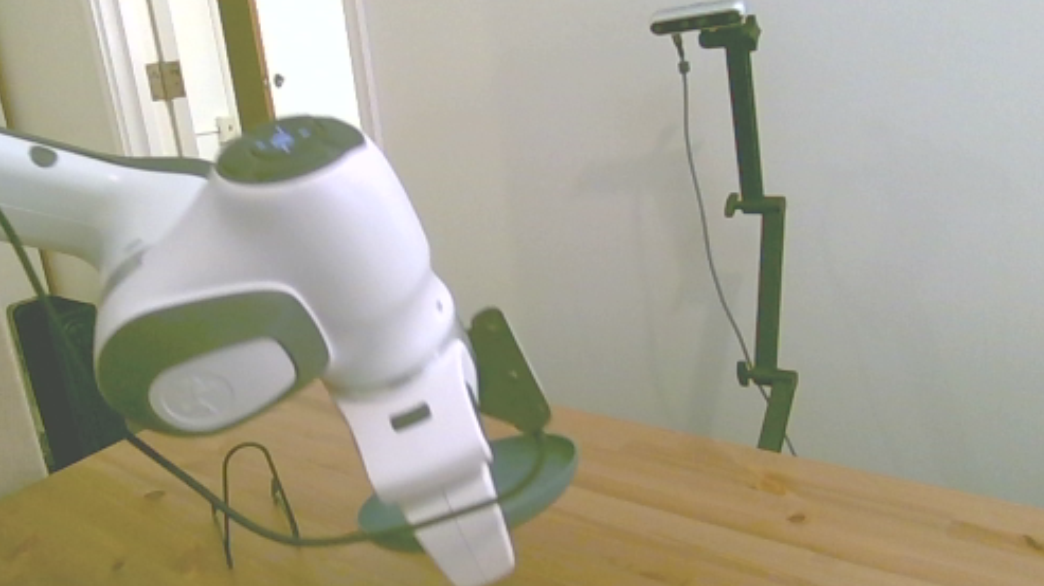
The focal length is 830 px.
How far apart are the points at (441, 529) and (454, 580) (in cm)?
3.9
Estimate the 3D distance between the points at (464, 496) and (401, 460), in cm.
3.9
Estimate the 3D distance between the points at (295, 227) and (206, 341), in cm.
6.6
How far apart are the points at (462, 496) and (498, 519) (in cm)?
2.5
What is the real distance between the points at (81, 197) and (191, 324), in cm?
13.3
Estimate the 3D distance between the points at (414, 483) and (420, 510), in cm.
2.0
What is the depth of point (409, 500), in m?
0.432
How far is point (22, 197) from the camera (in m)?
0.443
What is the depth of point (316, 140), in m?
0.386
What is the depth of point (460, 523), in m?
0.431
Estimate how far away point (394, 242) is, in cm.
40.3
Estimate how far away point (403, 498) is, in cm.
43.3
